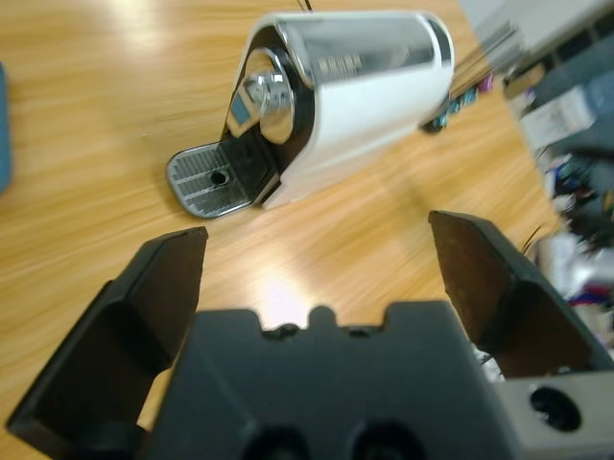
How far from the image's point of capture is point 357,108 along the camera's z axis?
0.721ft

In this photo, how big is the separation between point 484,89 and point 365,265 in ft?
1.270

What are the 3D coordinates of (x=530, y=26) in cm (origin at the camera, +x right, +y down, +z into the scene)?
(129.4, -133.0, 164.2)

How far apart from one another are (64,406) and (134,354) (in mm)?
24

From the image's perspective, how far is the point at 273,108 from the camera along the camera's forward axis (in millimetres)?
215

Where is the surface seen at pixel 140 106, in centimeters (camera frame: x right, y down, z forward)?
(-20.6, -16.9, 33.7)

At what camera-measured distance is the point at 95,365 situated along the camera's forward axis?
0.217ft

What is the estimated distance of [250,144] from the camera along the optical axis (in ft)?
0.937

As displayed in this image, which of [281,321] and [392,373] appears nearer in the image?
[392,373]

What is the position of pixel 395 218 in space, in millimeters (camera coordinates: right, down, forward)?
(149, -55, 514)

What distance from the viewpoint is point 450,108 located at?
1.849ft

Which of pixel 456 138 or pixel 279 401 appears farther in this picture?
pixel 456 138

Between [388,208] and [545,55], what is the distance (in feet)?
7.043

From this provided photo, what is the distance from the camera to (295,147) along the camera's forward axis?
9.42 inches

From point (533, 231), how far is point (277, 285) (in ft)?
2.482

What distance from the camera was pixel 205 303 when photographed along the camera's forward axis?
1.092 ft

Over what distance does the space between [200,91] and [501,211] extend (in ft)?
2.316

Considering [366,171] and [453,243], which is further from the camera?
[366,171]

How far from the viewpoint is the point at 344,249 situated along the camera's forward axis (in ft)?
1.467

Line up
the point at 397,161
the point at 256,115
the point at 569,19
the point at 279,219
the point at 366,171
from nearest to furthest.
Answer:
the point at 256,115 < the point at 279,219 < the point at 366,171 < the point at 397,161 < the point at 569,19

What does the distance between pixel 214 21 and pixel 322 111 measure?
34.6 cm

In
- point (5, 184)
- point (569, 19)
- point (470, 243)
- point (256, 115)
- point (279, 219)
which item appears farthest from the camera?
point (569, 19)

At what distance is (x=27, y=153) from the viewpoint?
0.902 feet
